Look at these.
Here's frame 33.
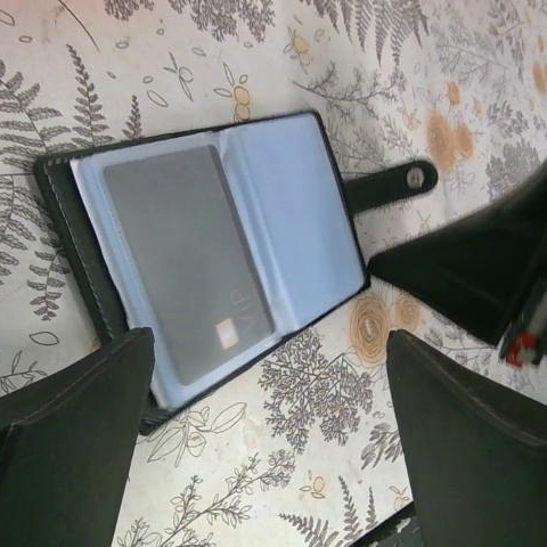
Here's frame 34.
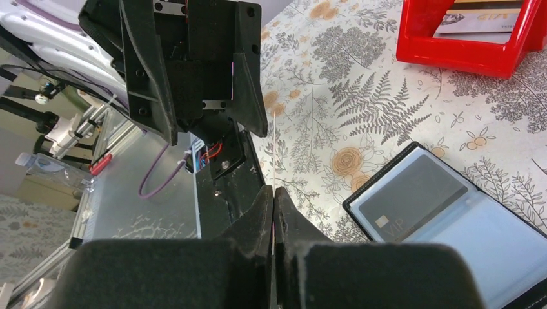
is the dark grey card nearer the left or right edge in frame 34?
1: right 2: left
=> 1
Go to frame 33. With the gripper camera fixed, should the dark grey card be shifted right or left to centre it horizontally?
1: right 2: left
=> 1
